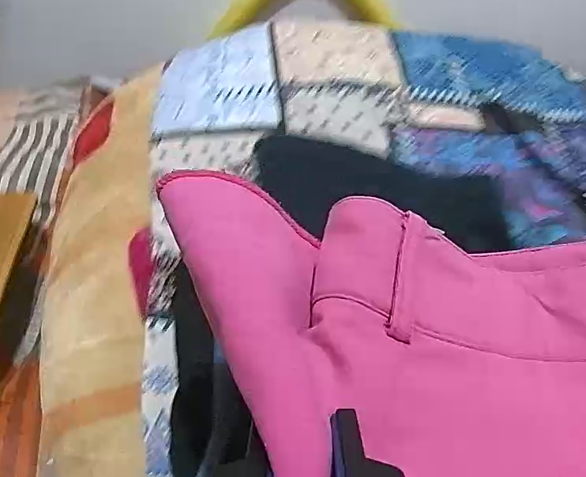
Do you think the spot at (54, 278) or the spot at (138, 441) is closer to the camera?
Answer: the spot at (138, 441)
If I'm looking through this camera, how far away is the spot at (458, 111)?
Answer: 48.2 centimetres
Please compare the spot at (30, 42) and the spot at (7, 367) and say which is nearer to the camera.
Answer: the spot at (7, 367)
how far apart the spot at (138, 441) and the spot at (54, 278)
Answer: 17.5 centimetres
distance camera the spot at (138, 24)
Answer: 115.6 centimetres
